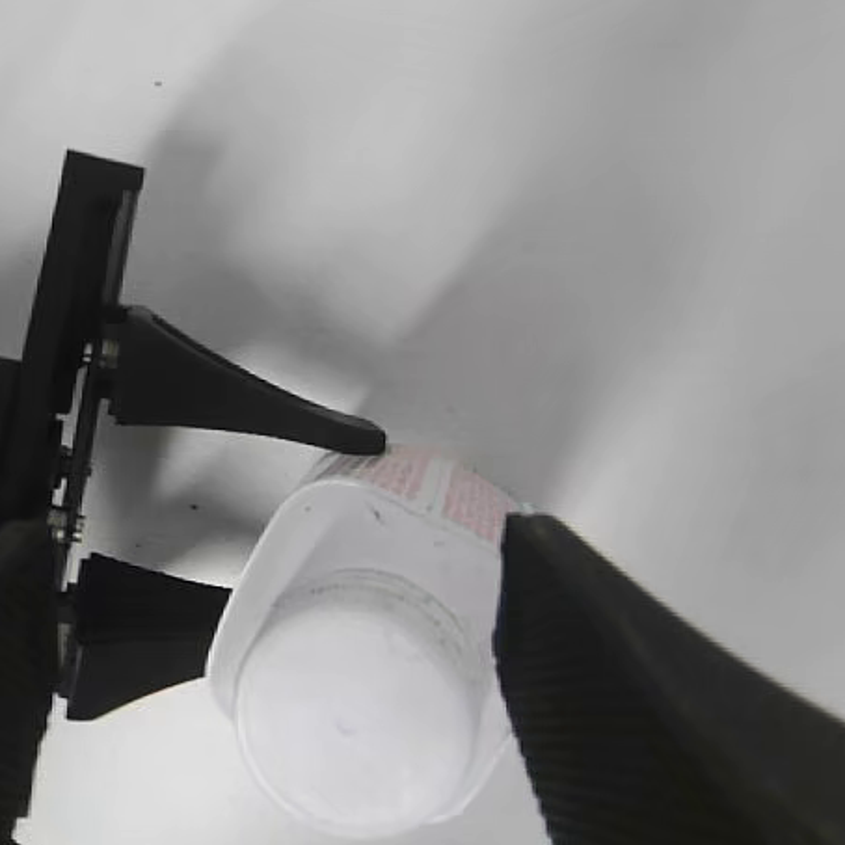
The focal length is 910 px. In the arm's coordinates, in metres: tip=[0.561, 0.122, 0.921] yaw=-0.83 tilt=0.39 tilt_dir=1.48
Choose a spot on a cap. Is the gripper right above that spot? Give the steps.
Cap: at (350, 717)
Spot straight below the gripper: (347, 495)
Offset right in the picture ~ 0.006 m
Offset up in the picture ~ -0.027 m
Picture right, in the arm's axes = (cos(yaw), sin(yaw)) = (cos(-0.83), sin(-0.83)) = (0.675, -0.738)
Picture up, in the arm's axes = (-sin(yaw), cos(yaw)) = (0.738, 0.675)
Move = offset right * picture right + offset up * picture up = 0.006 * (0.675, -0.738) + (-0.027) * (0.738, 0.675) = (-0.016, -0.023) m
New position = tip + move = (0.561, 0.122) + (-0.016, -0.023) = (0.545, 0.099) m
Distance to move = sqrt((-0.016)**2 + (-0.023)**2) = 0.028 m
Lined up (within 0.02 m)? 0.028 >= 0.02, so no
